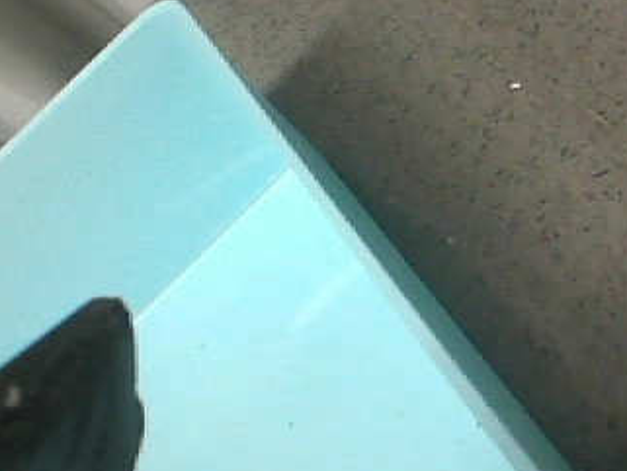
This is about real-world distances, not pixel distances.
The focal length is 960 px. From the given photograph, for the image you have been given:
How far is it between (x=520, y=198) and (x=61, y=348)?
0.257 metres

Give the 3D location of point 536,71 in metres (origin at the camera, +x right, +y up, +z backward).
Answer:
(0.084, 0.062, -0.354)

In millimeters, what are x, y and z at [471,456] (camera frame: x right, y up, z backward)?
(50, -68, -307)

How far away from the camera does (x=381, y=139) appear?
1.256ft

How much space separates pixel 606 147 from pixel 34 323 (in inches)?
9.06

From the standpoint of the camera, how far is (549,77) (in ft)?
1.149

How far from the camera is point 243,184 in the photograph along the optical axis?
0.398m

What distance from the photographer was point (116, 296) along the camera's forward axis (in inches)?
15.98

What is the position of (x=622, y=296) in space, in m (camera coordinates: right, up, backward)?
(0.098, -0.019, -0.302)

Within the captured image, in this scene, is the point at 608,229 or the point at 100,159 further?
the point at 100,159

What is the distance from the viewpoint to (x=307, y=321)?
14.33 inches

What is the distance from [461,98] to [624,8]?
0.230 ft

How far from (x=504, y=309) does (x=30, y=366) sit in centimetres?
24.6

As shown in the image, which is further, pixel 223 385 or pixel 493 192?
pixel 223 385

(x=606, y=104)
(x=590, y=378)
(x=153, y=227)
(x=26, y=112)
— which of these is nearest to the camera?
(x=590, y=378)

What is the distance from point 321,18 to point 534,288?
17.7cm

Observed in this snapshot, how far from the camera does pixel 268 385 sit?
36.3cm

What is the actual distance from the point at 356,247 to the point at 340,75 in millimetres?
185

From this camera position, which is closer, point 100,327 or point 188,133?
point 100,327

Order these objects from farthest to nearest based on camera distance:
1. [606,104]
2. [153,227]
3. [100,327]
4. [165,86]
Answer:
[153,227] > [165,86] > [606,104] > [100,327]

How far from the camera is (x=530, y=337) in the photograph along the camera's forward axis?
1.031ft

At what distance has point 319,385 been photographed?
1.149 ft

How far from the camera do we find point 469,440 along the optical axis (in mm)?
309
